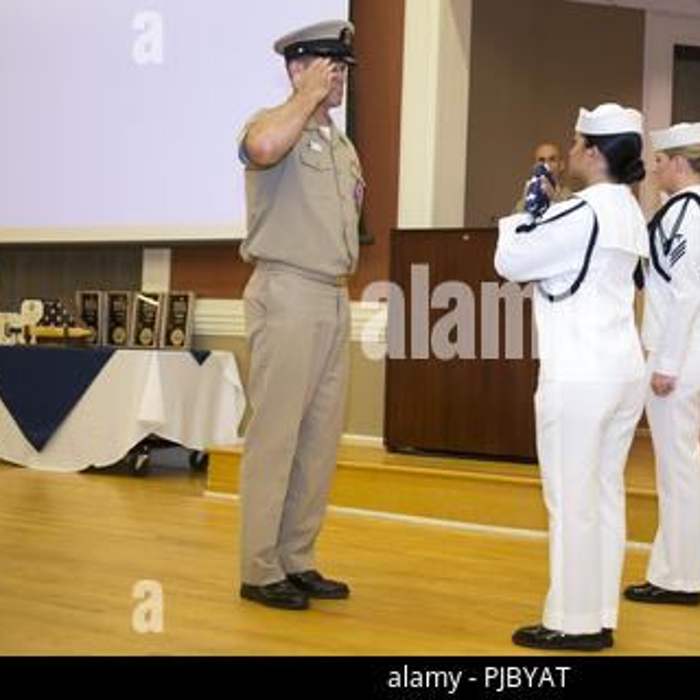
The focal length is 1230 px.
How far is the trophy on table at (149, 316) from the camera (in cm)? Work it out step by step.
Endpoints: (148, 292), (145, 348)
Physical span: about 29.4 cm
Apparent span = sqrt((148 - 145)^2 + (348 - 292)^2) = 56 px
Distance = focal length * physical span / apparent span = 1230 * 29.4 / 56 = 645.8 cm
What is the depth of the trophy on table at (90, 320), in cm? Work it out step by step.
Endpoints: (96, 290), (95, 344)
Physical span: about 28.5 cm
Apparent span = sqrt((96 - 95)^2 + (344 - 290)^2) = 54 px
Distance = focal length * physical span / apparent span = 1230 * 28.5 / 54 = 649.2 cm
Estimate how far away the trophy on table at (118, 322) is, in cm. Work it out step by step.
Endpoints: (119, 291), (117, 346)
Physical span: about 29.3 cm
Apparent span = sqrt((119 - 117)^2 + (346 - 291)^2) = 55 px
Distance = focal length * physical span / apparent span = 1230 * 29.3 / 55 = 655.3 cm
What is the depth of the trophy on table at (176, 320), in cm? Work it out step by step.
Endpoints: (179, 291), (175, 349)
Physical span: about 30.5 cm
Apparent span = sqrt((179 - 175)^2 + (349 - 291)^2) = 58 px
Distance = focal length * physical span / apparent span = 1230 * 30.5 / 58 = 646.8 cm
